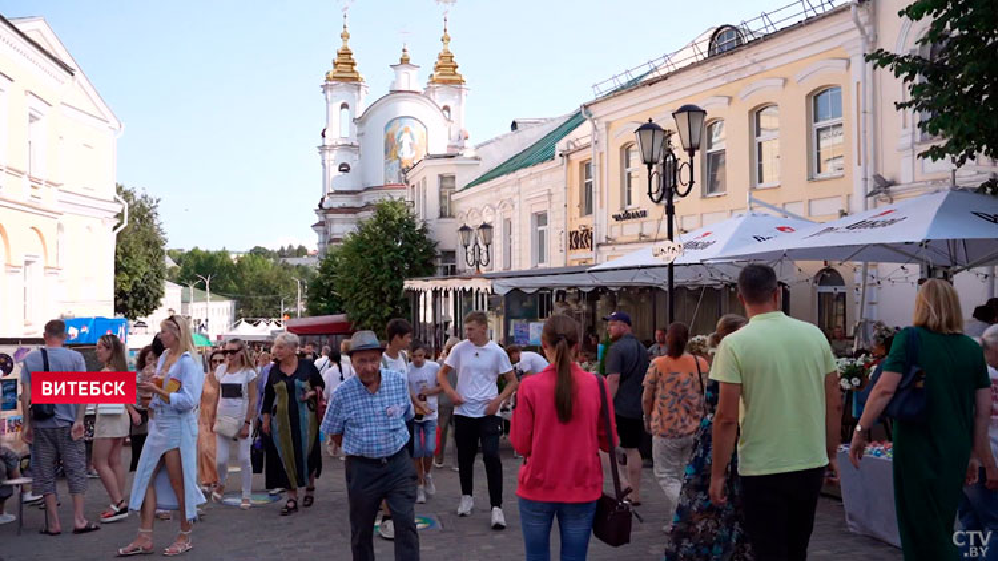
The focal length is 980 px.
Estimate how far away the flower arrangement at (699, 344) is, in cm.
1022.7
